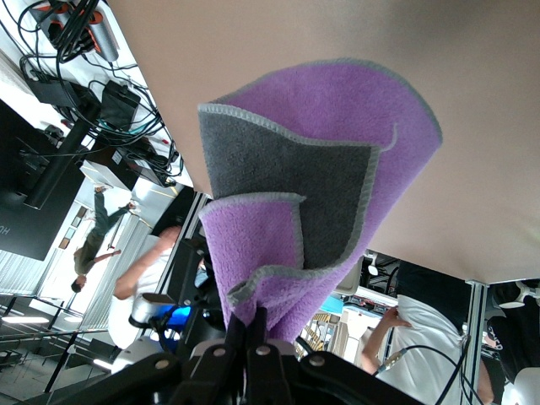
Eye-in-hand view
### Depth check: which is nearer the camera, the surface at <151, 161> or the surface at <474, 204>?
the surface at <474, 204>

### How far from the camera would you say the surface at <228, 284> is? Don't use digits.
sixteen centimetres

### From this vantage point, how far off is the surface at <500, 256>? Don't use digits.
eighty-nine centimetres

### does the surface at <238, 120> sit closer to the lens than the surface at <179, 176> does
yes

